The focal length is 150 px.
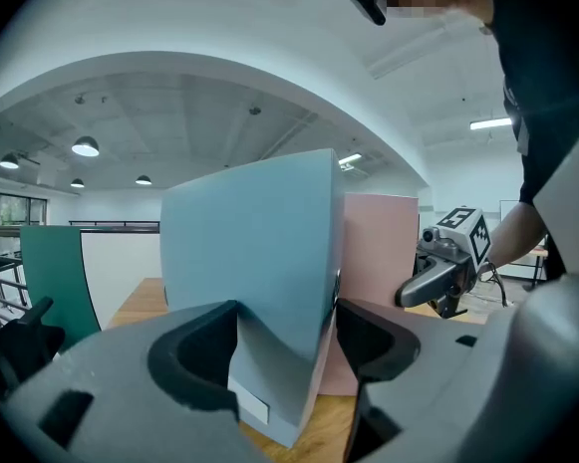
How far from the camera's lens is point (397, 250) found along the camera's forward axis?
131 mm

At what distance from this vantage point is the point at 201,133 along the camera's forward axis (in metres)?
3.37

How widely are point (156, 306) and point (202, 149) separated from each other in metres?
5.46

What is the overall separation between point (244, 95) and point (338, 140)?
270.1 cm

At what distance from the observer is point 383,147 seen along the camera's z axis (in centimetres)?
177.2

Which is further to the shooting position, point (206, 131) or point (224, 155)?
point (224, 155)

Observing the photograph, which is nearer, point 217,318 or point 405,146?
point 217,318

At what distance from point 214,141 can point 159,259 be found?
15.374 feet

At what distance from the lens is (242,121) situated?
3.09 meters

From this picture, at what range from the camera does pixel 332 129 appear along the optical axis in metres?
3.24

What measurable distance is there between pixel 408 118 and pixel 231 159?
218.21 inches

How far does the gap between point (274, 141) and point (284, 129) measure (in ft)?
2.15

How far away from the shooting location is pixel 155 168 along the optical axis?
399.0 cm

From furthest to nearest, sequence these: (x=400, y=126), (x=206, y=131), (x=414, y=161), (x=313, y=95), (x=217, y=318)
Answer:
(x=206, y=131) → (x=414, y=161) → (x=400, y=126) → (x=313, y=95) → (x=217, y=318)

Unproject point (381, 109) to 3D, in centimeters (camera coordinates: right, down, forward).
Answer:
(138.1, -181.3, 164.2)

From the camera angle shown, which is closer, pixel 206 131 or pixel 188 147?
pixel 206 131

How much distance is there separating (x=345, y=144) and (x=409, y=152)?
209.2cm

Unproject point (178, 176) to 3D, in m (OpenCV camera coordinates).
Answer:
(-4.036, -1.990, 4.514)

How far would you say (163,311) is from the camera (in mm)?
346

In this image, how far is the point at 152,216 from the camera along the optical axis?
4247mm

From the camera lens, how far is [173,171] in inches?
172.40

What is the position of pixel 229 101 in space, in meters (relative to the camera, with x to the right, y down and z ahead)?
(-1.222, -2.697, 2.349)

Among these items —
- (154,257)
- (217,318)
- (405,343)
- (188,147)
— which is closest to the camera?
(405,343)
